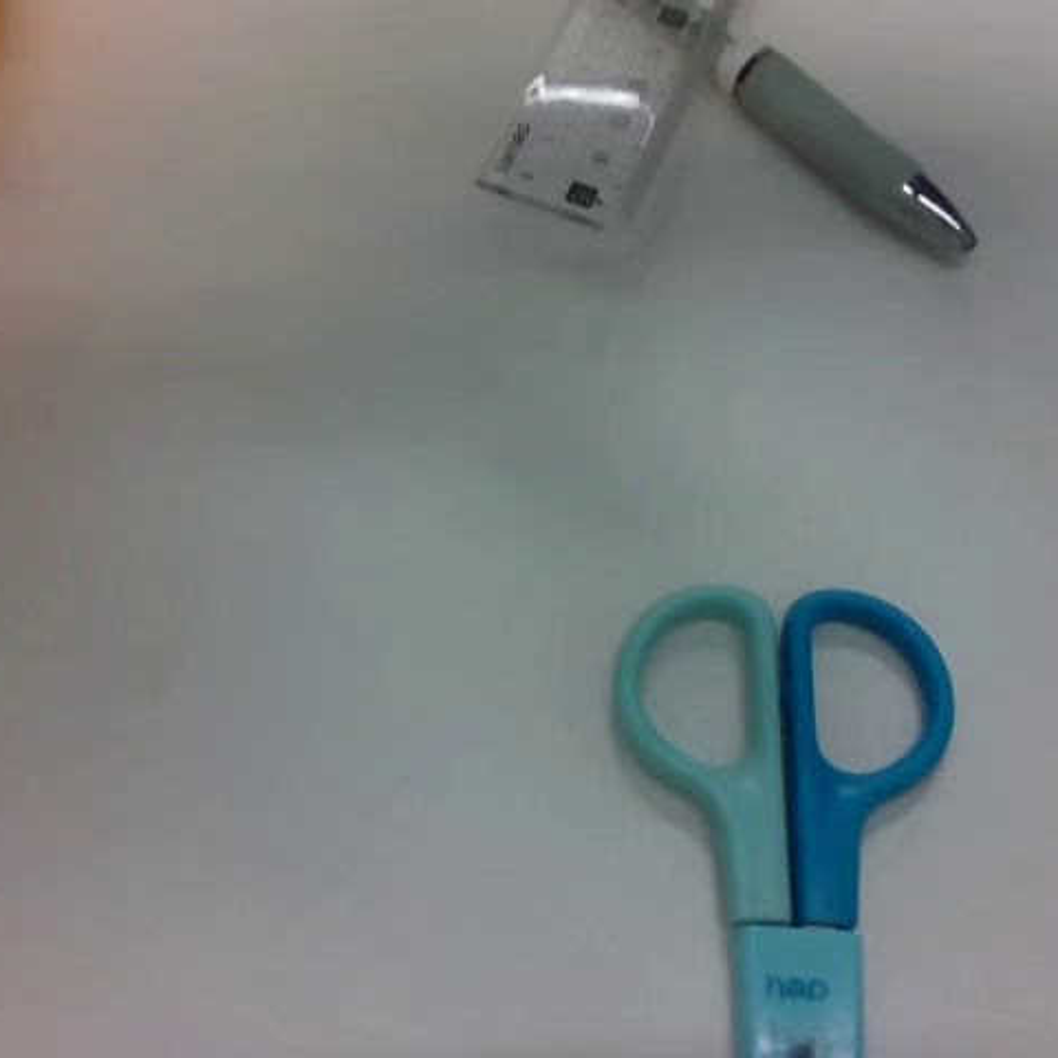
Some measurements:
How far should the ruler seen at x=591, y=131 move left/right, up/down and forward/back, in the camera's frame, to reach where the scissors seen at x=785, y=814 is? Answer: right: 0.027 m, down: 0.118 m, back: 0.036 m
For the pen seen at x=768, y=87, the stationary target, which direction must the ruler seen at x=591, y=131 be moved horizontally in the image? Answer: right
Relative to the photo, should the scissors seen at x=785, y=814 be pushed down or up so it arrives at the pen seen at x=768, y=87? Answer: up
